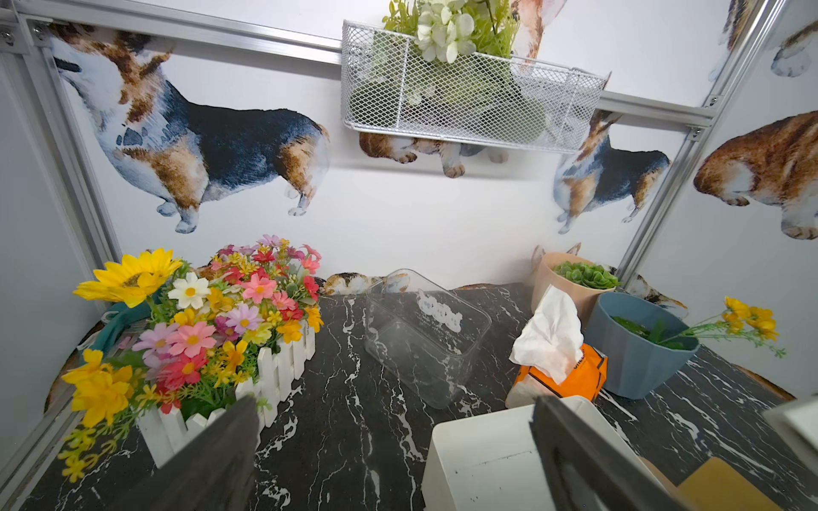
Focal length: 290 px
Question: The tissue box at pixel [583, 384], left of the hand or right of it?
Answer: right

Question: How far is it, along the gripper's heading, from the fingertips to the tissue box at pixel [583, 384] (centimeters)? Roughly is fine. Leave out the unit.
Answer: 21

